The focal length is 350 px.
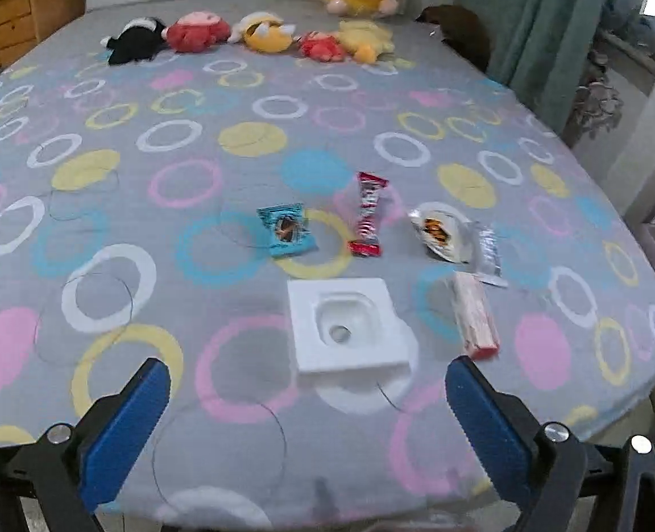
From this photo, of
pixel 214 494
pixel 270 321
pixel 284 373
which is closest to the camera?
pixel 214 494

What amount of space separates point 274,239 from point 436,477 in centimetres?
28.8

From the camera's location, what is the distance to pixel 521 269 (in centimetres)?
43.3

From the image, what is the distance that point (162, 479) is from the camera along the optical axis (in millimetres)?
212

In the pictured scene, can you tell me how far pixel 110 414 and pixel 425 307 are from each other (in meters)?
0.34

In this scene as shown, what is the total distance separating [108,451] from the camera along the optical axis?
6.4cm

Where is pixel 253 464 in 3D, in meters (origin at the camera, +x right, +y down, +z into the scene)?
(-0.055, 0.155, 0.237)

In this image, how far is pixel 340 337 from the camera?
1.060 feet

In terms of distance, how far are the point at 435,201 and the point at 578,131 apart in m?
1.20

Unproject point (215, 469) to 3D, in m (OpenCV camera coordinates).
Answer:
(-0.084, 0.159, 0.227)

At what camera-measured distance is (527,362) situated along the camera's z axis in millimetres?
337

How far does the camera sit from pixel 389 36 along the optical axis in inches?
36.53

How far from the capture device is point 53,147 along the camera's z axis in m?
0.44

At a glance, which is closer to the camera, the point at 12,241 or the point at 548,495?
the point at 548,495

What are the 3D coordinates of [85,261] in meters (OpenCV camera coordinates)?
(-0.267, -0.005, 0.318)

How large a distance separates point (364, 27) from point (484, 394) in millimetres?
1110

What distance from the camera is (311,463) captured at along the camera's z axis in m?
0.25

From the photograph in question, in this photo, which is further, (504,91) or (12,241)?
(504,91)

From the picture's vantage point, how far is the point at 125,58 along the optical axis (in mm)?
697

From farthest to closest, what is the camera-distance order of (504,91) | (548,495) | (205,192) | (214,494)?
(504,91) > (205,192) > (214,494) > (548,495)

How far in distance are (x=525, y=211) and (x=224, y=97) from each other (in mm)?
592

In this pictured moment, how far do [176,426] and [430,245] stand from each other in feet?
1.12
